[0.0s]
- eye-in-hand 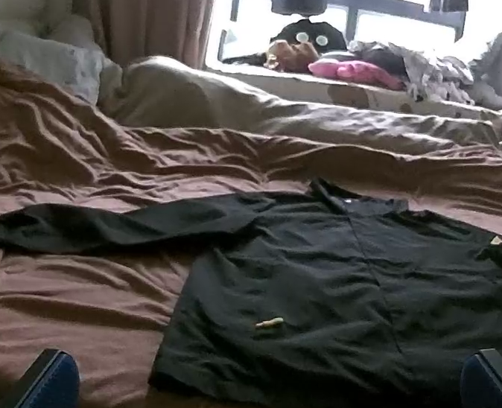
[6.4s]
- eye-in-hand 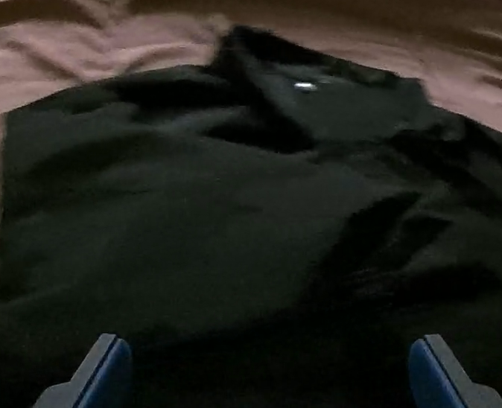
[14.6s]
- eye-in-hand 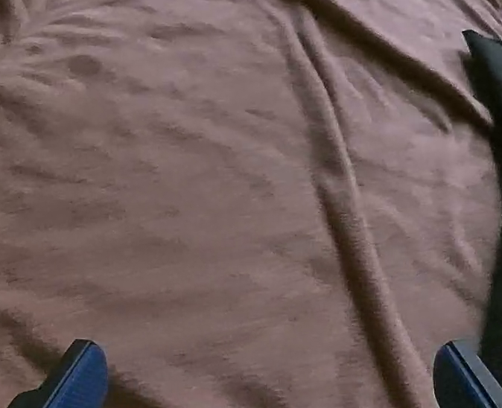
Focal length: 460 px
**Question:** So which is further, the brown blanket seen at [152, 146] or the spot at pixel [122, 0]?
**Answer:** The spot at pixel [122, 0]

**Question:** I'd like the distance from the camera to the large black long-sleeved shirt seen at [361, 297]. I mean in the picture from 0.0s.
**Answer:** 56.3 centimeters

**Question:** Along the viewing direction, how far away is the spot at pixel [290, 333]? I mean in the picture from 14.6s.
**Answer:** 16.9 centimeters

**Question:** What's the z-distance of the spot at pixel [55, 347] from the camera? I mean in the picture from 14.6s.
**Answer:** 13.7 centimeters

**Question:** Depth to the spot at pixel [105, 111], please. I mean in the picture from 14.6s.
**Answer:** 20.5 centimeters

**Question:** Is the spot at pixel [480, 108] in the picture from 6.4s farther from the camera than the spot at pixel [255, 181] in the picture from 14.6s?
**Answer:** Yes

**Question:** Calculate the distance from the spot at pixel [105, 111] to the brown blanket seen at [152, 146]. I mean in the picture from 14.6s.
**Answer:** 3.0 centimeters

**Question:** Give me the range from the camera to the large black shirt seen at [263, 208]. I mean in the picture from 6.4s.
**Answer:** 32.5 centimeters

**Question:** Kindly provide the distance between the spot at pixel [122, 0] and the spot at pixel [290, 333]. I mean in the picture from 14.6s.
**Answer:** 22.2 centimeters

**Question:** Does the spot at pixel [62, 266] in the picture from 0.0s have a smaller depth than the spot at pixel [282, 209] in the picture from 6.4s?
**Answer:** No

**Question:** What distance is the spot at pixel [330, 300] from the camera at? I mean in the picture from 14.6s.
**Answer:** 18.3 centimeters

